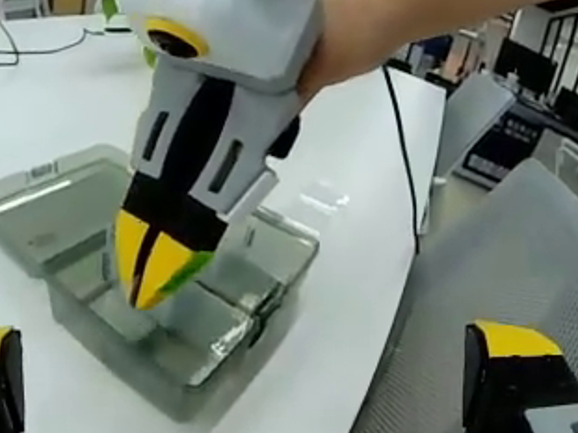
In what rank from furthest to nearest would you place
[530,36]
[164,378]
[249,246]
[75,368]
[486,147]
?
[530,36] > [486,147] > [249,246] > [75,368] > [164,378]

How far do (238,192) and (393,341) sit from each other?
211 millimetres

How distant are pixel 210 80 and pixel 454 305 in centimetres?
25.0

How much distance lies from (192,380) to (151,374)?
2.1cm

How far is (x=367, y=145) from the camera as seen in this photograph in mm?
663

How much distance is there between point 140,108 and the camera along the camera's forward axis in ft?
1.748

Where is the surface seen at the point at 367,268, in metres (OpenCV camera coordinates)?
(0.075, 0.051, 0.369)

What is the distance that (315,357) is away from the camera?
0.864ft

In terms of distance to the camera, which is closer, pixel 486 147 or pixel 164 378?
pixel 164 378

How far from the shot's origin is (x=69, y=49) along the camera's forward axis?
711 millimetres

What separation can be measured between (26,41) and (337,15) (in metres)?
0.865

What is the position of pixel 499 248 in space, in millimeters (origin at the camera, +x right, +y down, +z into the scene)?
(178, 32, 298)

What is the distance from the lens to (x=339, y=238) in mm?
397

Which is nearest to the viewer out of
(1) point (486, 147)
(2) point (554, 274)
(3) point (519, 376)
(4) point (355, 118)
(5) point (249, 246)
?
(3) point (519, 376)

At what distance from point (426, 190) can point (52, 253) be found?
1.670 feet

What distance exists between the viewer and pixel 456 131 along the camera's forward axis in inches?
47.33

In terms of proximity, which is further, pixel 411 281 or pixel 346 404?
pixel 411 281

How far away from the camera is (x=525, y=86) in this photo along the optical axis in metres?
2.784

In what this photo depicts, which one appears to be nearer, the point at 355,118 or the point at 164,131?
the point at 164,131

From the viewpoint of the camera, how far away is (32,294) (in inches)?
8.78

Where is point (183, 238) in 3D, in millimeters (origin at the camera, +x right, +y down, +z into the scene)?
(-49, 11, 180)

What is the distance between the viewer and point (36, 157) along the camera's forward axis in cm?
35.2

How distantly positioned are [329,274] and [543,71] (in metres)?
3.420
